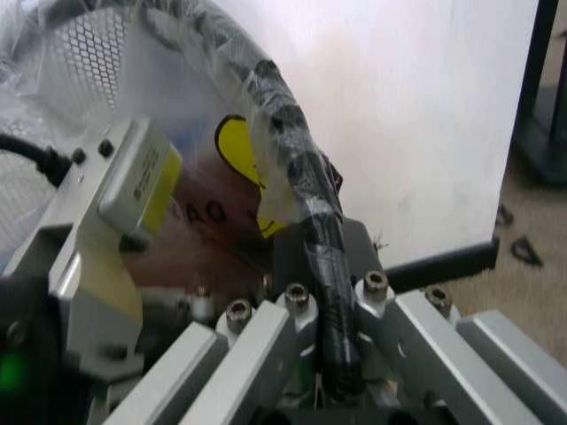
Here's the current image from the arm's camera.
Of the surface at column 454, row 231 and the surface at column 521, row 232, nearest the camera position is the surface at column 454, row 231.
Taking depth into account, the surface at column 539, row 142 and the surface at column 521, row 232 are 234 millimetres apart.
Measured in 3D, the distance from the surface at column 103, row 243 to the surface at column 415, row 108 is 437 millimetres.
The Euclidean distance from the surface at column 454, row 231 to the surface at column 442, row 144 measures 142 millimetres.
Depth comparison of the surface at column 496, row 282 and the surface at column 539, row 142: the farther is the surface at column 539, row 142.
